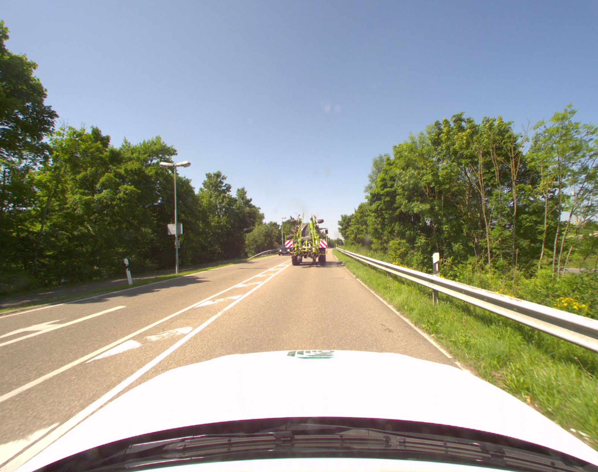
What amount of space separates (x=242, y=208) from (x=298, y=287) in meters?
30.9

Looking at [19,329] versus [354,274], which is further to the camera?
[354,274]

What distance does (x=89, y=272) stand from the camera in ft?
55.0

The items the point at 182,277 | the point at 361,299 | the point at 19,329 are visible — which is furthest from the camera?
the point at 182,277

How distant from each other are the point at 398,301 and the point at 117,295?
795 cm

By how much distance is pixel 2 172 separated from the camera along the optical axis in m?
15.2

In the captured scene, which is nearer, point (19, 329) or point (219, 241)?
point (19, 329)

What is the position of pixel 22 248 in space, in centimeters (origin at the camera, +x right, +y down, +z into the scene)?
(-1326, 61, 1435)

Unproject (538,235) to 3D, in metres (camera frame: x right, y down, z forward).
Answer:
(11.95, -0.01, 14.18)

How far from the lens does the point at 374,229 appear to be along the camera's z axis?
27.6 metres

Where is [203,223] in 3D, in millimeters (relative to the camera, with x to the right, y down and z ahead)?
(-10061, -1339, 31183)

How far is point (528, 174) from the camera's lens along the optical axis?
557 inches

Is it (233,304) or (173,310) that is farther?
(233,304)

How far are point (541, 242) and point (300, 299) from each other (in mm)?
13955

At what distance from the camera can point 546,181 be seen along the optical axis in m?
12.7

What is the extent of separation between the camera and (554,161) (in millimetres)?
11892

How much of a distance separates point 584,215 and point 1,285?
79.3ft

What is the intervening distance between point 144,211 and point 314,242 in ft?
37.2

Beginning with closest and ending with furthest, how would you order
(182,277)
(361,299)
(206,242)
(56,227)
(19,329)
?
(19,329) → (361,299) → (182,277) → (56,227) → (206,242)

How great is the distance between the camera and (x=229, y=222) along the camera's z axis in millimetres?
38161

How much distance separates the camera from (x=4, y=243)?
524 inches

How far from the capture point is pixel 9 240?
44.0ft

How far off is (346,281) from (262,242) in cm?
4545
